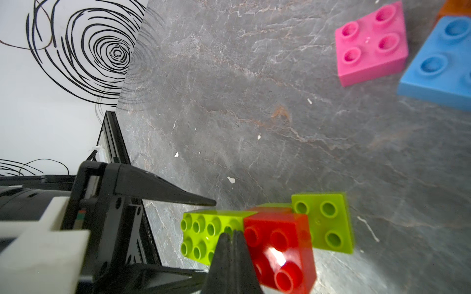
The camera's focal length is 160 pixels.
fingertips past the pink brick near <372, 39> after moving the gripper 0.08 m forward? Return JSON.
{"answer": true}
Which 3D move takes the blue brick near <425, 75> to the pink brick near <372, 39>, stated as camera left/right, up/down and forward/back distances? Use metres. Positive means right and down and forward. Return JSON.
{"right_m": -0.013, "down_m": -0.026, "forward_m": 0.016}
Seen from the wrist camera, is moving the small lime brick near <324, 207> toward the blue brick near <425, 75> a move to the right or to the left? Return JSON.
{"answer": "right"}
